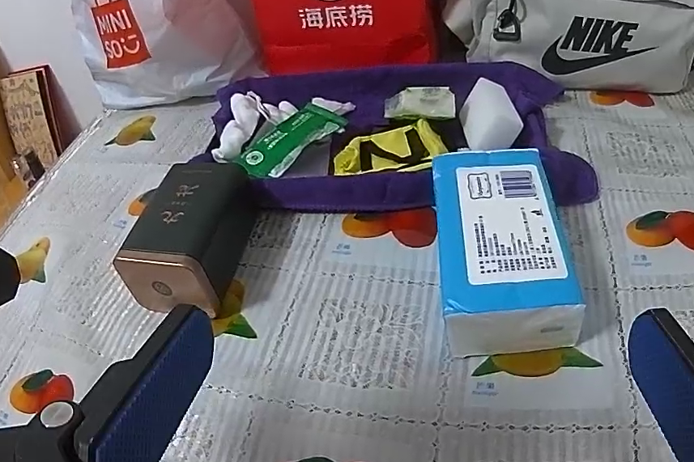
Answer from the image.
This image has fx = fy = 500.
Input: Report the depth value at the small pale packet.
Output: 19 inches
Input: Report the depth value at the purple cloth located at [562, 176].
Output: 17 inches
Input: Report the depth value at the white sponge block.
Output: 18 inches
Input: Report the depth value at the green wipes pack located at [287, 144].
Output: 19 inches
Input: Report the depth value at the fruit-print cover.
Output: 11 inches
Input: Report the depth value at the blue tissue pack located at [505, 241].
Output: 13 inches
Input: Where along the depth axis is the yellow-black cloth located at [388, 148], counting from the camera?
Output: 19 inches
